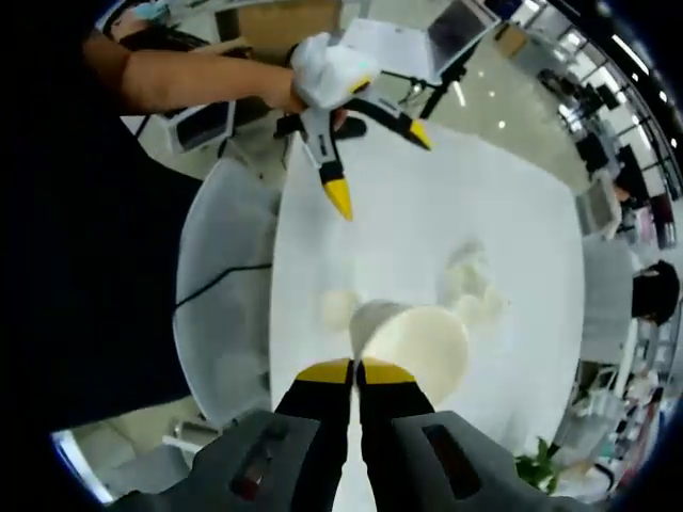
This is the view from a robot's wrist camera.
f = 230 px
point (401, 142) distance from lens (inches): 20.1
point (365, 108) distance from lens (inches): 9.4
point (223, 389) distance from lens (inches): 11.9
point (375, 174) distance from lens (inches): 19.1
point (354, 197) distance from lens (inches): 18.5
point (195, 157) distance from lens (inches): 45.3
